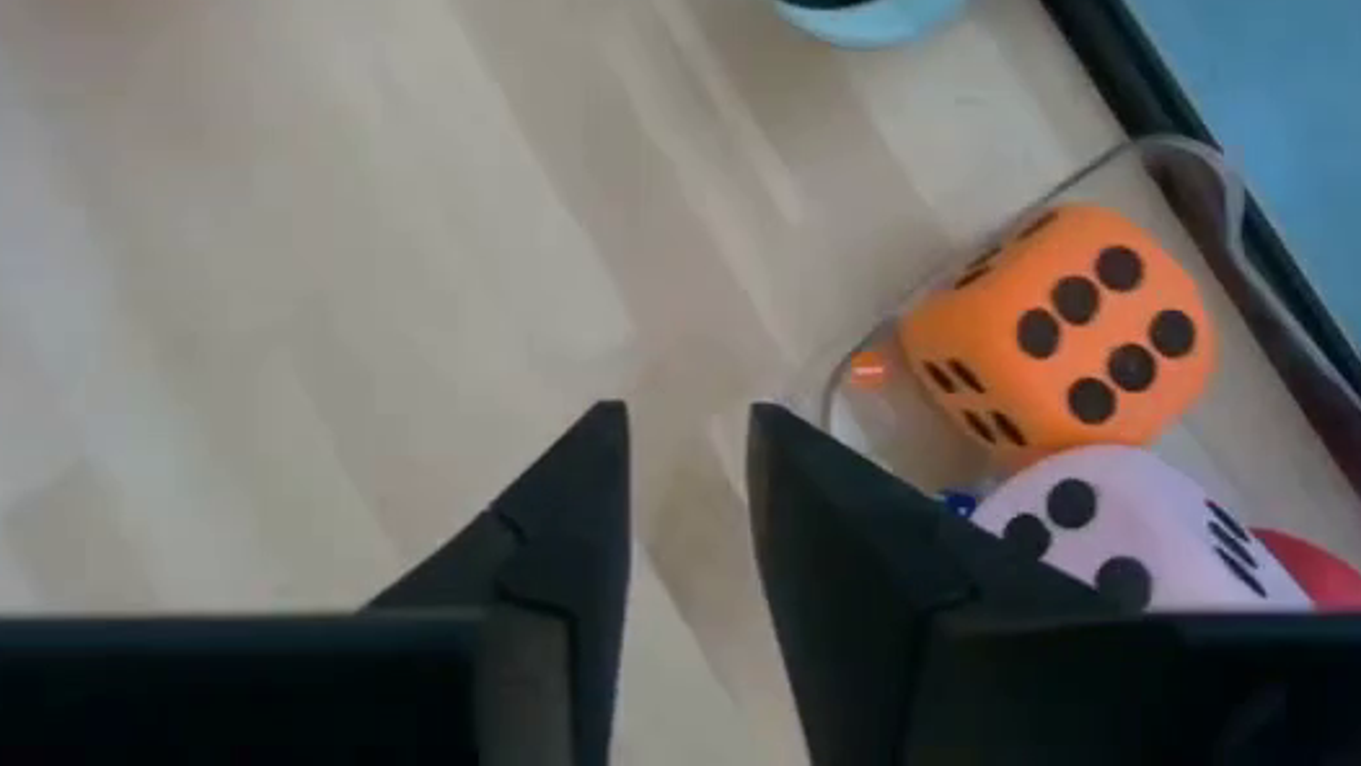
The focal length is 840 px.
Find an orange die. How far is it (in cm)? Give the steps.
Pixel: (1064, 342)
Opposite edges: (962, 429), (1175, 263)
Span in the image = √((1175 − 962)² + (429 − 263)²) = 270 px
Actual span ≈ 9.9 cm
Depth = focal length × actual span / span in the image = 840 × 9.9 / 270 = 30.8 cm
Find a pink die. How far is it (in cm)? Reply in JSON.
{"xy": [1098, 511], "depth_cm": 26.0}
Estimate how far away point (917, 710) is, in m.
0.062
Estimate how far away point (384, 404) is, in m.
0.371
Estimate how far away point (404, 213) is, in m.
0.380
